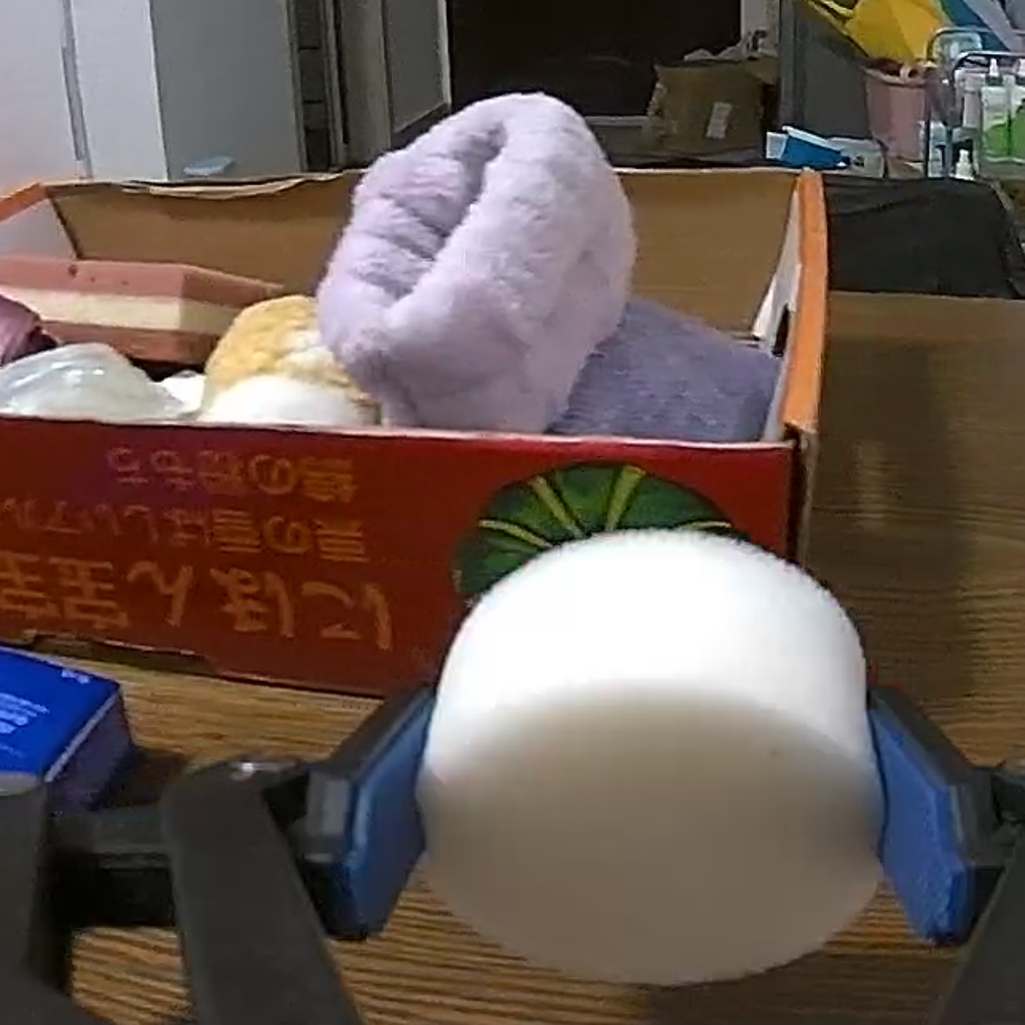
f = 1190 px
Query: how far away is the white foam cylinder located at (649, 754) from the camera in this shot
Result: Approx. 11.5 centimetres
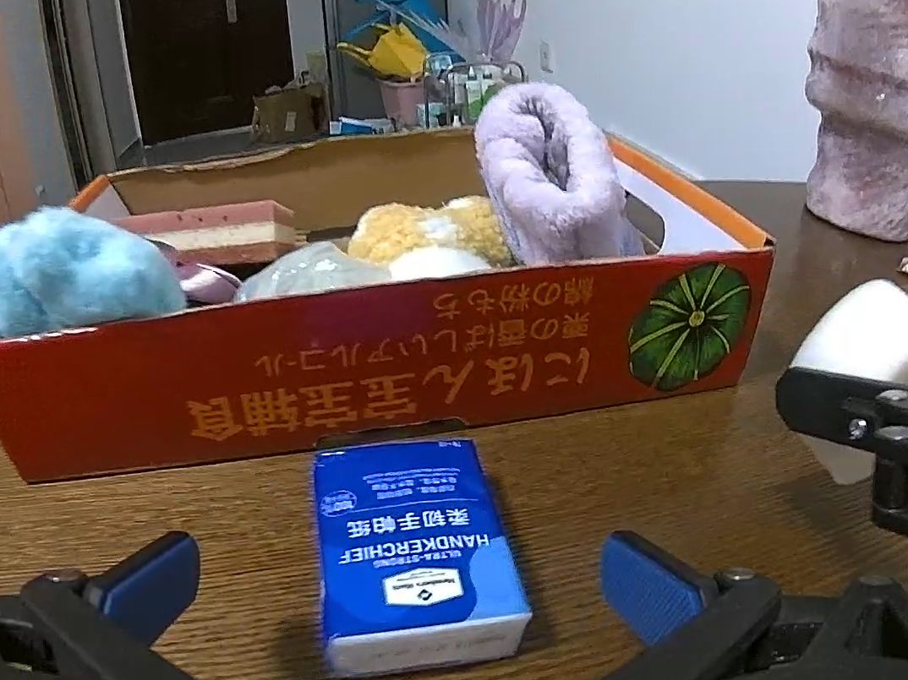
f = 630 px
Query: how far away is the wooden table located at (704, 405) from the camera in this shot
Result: Approx. 25.2 centimetres
